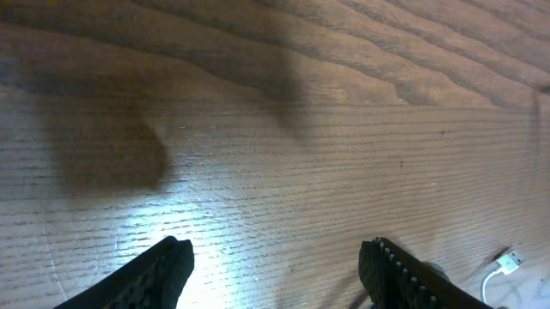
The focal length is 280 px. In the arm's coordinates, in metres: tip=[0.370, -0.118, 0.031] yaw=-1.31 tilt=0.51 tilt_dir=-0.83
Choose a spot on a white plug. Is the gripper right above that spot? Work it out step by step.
White plug: pixel (509, 259)
Going straight down, the gripper lands at: (236, 208)
Offset right in the image ≈ 0.274 m
Offset up in the image ≈ -0.103 m
Image right, in the arm's axes = (cos(yaw), sin(yaw)) = (cos(-1.31), sin(-1.31)) = (0.258, -0.966)
Image up, in the arm's axes = (-sin(yaw), cos(yaw)) = (0.966, 0.258)
Move = offset right × image right + offset up × image up = 0.274 × (0.258, -0.966) + (-0.103) × (0.966, 0.258) = (-0.029, -0.291) m
Target = tip + move = (0.370, -0.118) + (-0.029, -0.291) = (0.341, -0.409) m
Length of the move = √((-0.029)² + (-0.291)²) = 0.292 m
Lined up (within 0.02 m)? 0.292 ≥ 0.02, so no
